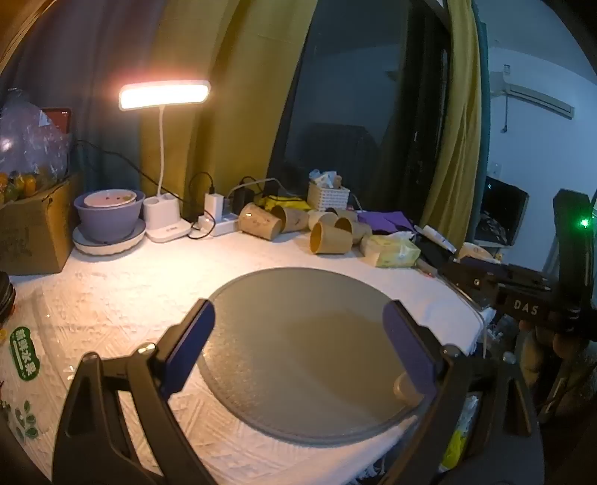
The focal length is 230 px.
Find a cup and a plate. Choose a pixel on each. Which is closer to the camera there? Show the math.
Cup: pixel (256, 221), depth ≈ 50.7 cm
Plate: pixel (135, 236), depth ≈ 36.1 cm
Compare the depths: 36.1 < 50.7
Closer: plate
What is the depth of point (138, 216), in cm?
38.8
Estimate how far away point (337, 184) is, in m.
0.66
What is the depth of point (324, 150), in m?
0.79
